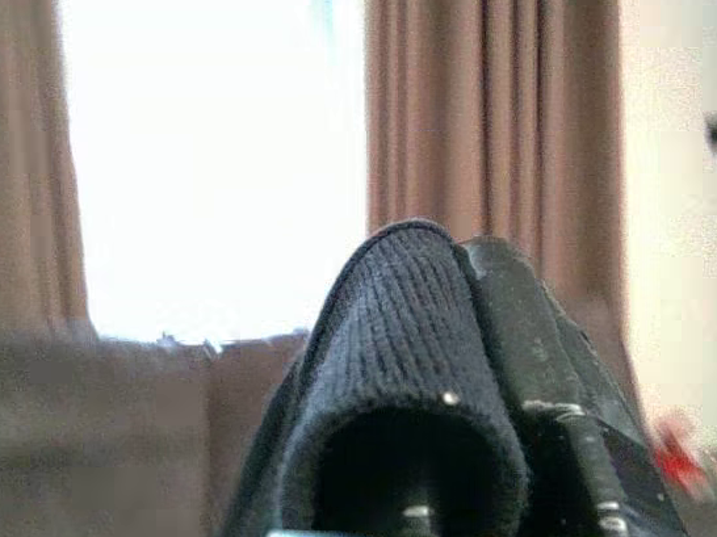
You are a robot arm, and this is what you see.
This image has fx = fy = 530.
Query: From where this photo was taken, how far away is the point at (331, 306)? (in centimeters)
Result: The point at (331, 306) lies at roughly 7.2 centimeters from the camera.
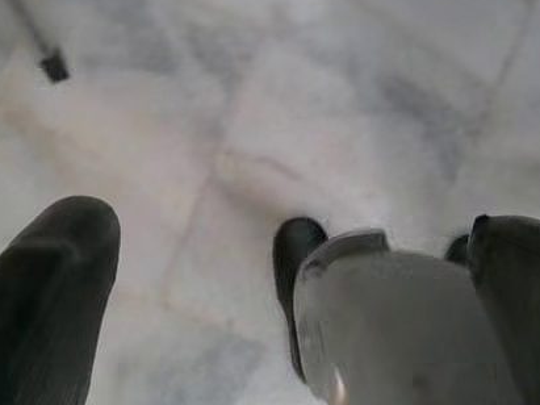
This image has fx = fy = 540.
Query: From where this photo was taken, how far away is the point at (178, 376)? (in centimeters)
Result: The point at (178, 376) lies at roughly 62.2 centimeters from the camera.
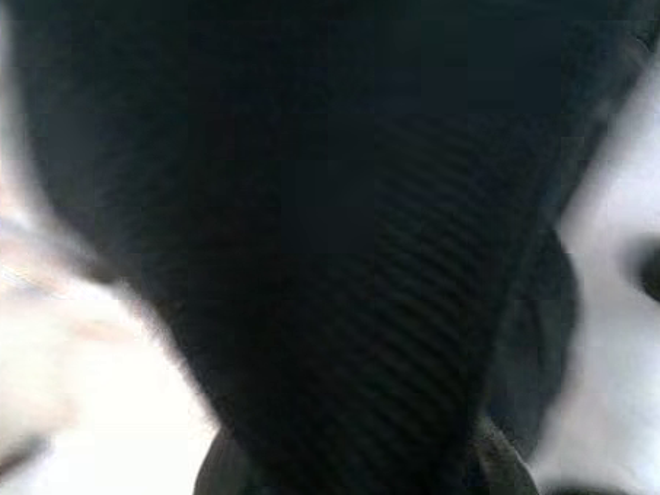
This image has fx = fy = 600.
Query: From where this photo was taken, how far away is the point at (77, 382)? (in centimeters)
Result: The point at (77, 382) lies at roughly 80.7 centimeters from the camera.
